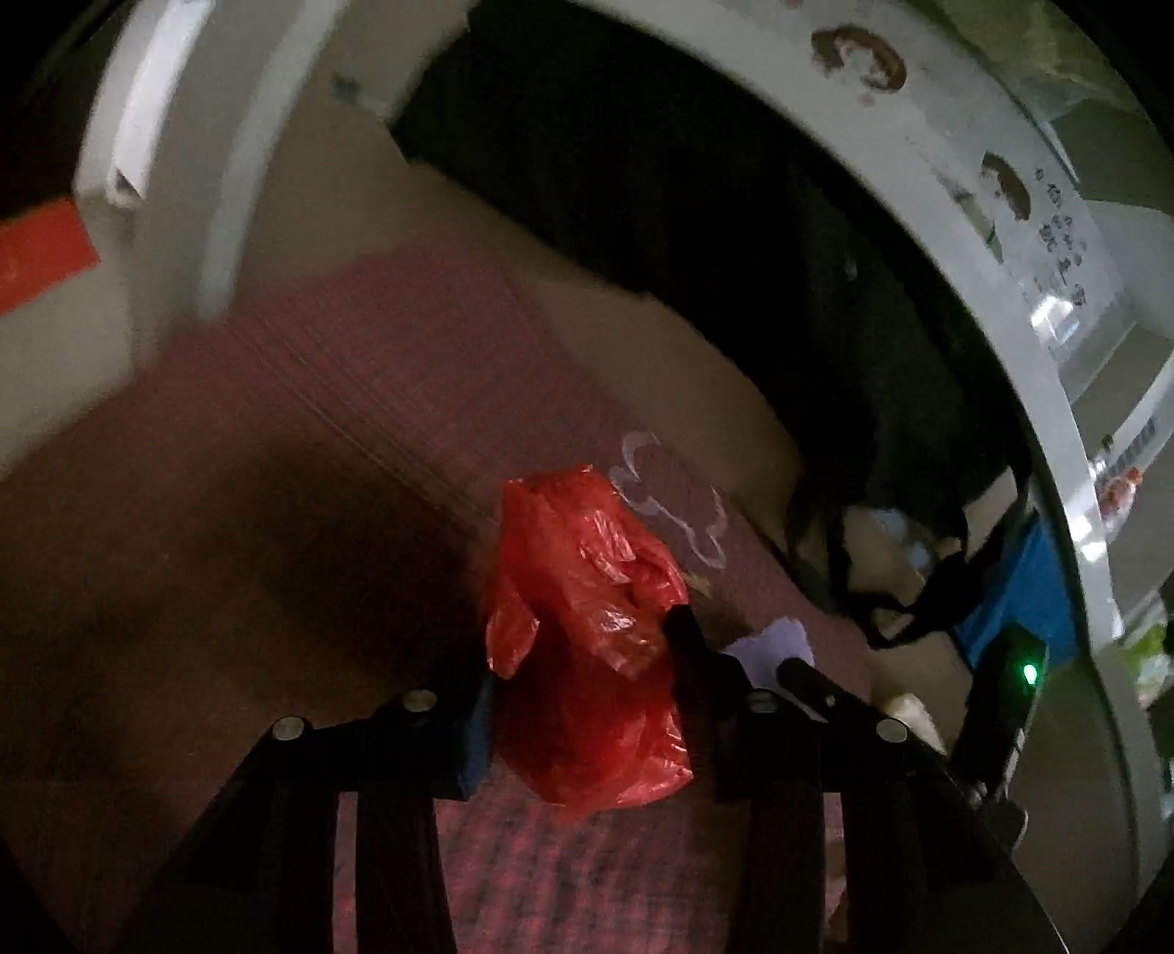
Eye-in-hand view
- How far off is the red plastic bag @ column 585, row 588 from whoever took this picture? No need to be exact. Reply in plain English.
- The red plastic bag @ column 585, row 588 has a depth from the camera of 10 cm.
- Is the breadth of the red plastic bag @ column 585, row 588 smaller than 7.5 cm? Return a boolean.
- true
